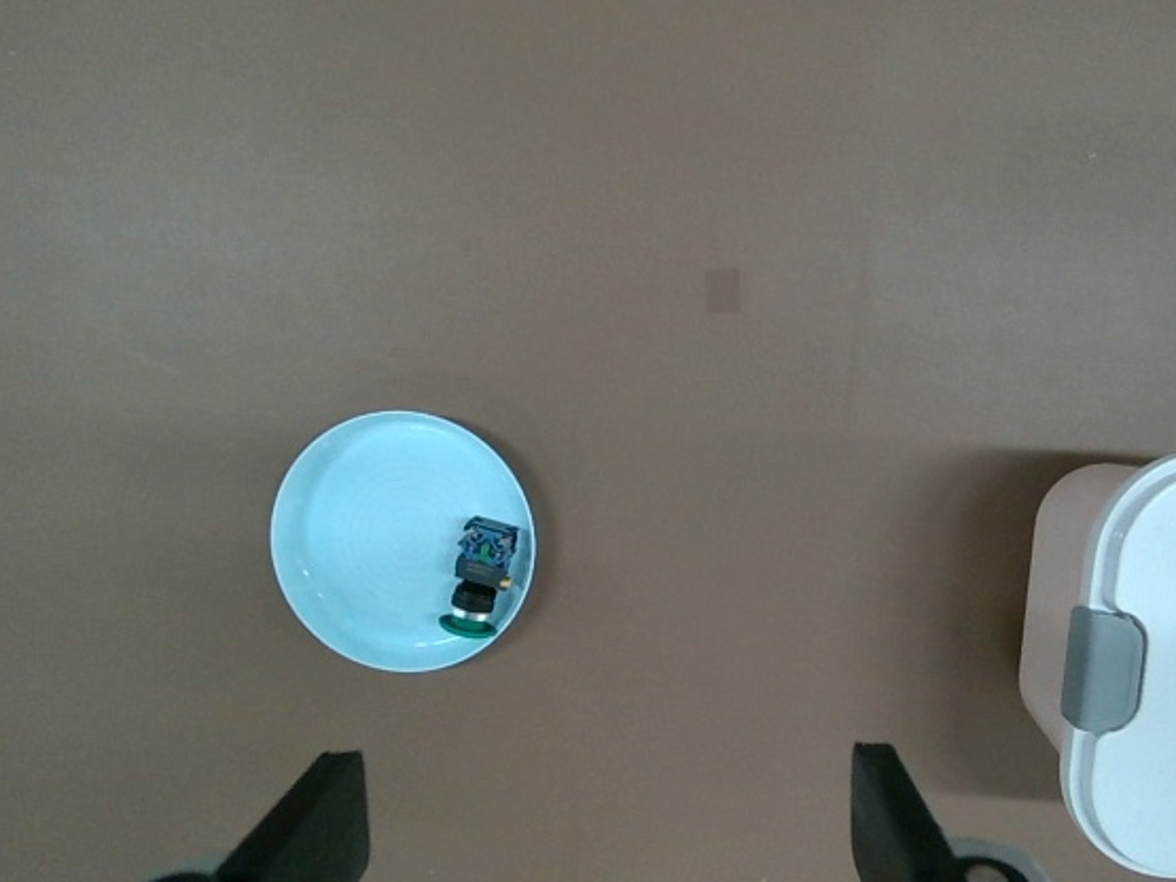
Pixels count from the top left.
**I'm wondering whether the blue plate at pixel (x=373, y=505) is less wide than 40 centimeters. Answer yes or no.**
Yes

